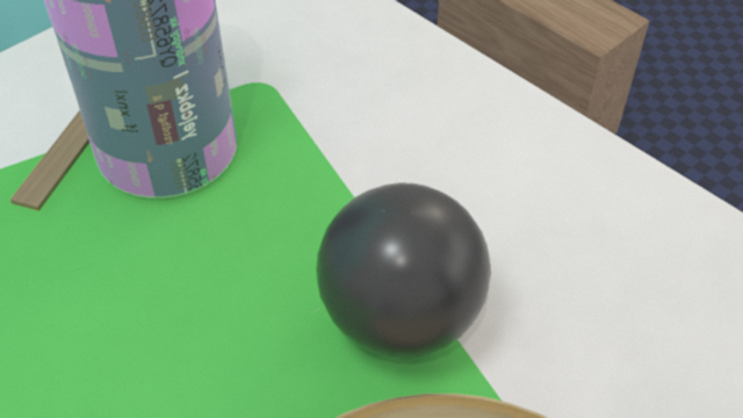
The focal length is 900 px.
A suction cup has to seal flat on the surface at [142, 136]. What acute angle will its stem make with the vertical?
About 90 degrees.
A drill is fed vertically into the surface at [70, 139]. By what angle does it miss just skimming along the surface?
About 90 degrees.
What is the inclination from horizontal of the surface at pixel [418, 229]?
About 12 degrees.
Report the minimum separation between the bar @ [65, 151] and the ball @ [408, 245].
About 14.2cm.
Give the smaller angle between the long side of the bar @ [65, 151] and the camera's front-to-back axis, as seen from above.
About 17 degrees.
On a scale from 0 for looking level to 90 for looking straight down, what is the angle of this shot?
About 49 degrees.
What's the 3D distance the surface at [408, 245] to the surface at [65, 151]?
About 20.0cm.
